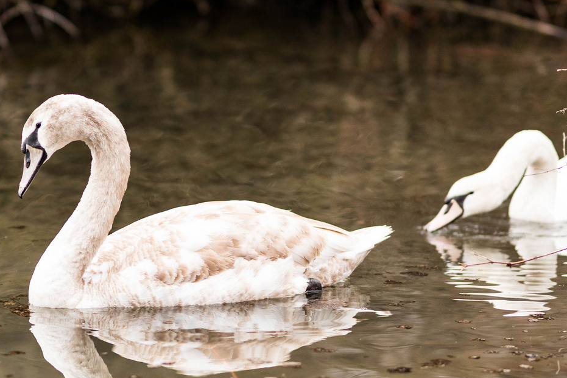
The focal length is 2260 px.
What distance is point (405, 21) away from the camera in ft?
112

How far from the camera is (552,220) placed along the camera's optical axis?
1579 centimetres

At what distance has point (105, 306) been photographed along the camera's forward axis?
12354 mm

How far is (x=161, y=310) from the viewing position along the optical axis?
1235 cm

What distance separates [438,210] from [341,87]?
903 centimetres

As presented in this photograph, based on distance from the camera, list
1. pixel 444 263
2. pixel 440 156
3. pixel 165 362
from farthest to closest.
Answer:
pixel 440 156
pixel 444 263
pixel 165 362

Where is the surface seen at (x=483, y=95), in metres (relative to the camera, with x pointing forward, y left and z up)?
(23.56, -2.07, 0.97)

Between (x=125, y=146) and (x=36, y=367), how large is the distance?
7.35 feet

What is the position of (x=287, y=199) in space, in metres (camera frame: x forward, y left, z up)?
(16.60, -0.03, -0.08)

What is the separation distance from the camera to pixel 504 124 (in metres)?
20.8

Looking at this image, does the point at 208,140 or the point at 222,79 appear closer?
the point at 208,140

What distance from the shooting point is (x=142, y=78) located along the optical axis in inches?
1042

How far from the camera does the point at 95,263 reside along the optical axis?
12.6 metres

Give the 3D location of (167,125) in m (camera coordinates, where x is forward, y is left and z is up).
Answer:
(21.61, 1.10, 0.61)

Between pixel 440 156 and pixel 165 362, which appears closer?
pixel 165 362

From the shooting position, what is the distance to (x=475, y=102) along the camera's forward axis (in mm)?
22914

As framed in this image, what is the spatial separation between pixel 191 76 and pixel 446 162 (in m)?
8.65

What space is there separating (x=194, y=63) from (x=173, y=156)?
9513mm

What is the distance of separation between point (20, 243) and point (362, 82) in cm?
1134

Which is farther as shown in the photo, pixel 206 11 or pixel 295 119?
pixel 206 11

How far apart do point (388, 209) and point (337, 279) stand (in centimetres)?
290

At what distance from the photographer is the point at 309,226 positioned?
13270 mm

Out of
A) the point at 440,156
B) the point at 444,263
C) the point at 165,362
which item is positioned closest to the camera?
the point at 165,362
